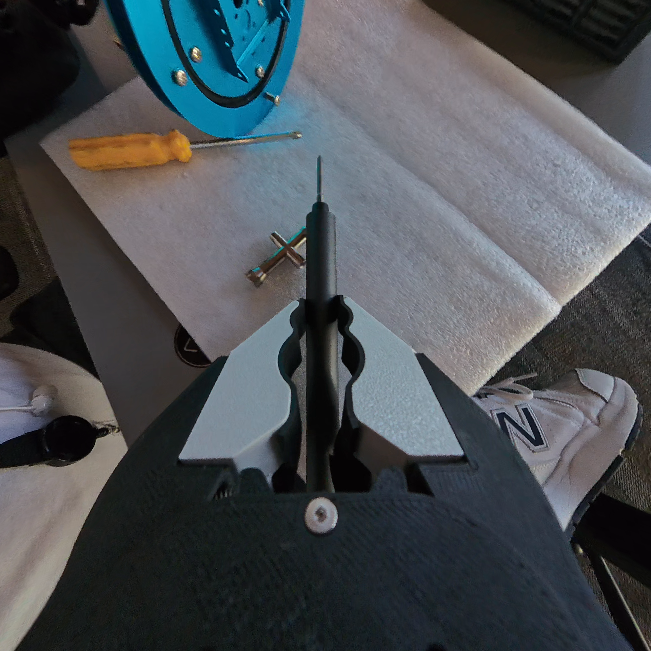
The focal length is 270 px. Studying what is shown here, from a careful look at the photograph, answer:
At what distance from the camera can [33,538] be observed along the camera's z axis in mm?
145

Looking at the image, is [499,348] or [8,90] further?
[8,90]

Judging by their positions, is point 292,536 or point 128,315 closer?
point 292,536

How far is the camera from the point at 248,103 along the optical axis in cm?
17.5

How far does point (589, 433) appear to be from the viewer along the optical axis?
25.6 cm

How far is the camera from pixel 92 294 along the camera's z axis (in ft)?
0.564

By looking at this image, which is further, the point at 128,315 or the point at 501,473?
the point at 128,315

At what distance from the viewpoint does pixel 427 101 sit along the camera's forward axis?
7.44 inches

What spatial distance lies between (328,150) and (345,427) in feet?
0.594

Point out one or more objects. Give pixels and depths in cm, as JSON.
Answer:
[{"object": "dark grey pen-shaped driver", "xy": [319, 253], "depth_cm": 14.2}, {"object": "small metal cross wrench", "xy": [281, 255], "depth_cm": 16.3}, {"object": "white shoe", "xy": [563, 422], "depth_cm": 26.2}, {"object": "disc", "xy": [211, 70], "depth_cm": 14.6}, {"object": "foam mat", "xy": [440, 158], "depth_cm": 18.0}, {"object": "yellow-handled screwdriver", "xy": [130, 150], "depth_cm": 17.0}]

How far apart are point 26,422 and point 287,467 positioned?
6.52 inches

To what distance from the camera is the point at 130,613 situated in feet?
0.130

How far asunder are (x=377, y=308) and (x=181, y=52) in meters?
0.158

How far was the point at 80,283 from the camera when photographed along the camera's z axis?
174mm

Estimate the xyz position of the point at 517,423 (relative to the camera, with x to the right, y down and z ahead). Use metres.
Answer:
(0.178, 0.091, 0.253)

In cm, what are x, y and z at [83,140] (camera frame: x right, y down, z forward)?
(-15.0, -11.4, 16.9)

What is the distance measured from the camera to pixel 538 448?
0.242 m

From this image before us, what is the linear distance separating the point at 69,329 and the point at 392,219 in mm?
348
